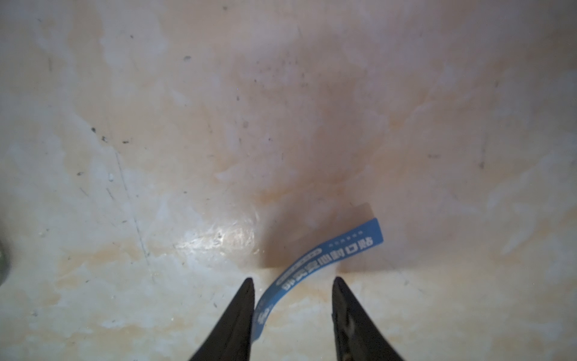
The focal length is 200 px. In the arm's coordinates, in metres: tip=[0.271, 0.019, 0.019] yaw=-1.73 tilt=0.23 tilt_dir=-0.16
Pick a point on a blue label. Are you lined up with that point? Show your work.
Blue label: pixel (353, 242)
Where the gripper would land: (291, 280)
Offset right in the image ≈ 0.032 m
Offset up in the image ≈ 0.017 m
Image right, in the arm's axes = (cos(yaw), sin(yaw)) = (cos(-1.73), sin(-1.73)) = (-0.159, -0.987)
Image up, in the arm's axes = (-sin(yaw), cos(yaw)) = (0.987, -0.159)
Move = offset right · image right + offset up · image up = 0.032 · (-0.159, -0.987) + 0.017 · (0.987, -0.159) = (0.012, -0.034) m
Goal = tip + move = (0.271, 0.019) + (0.012, -0.034) = (0.283, -0.015) m
Distance to move = √(0.012² + (-0.034)²) = 0.036 m
Lined up (within 0.02 m)? 0.036 ≥ 0.02, so no
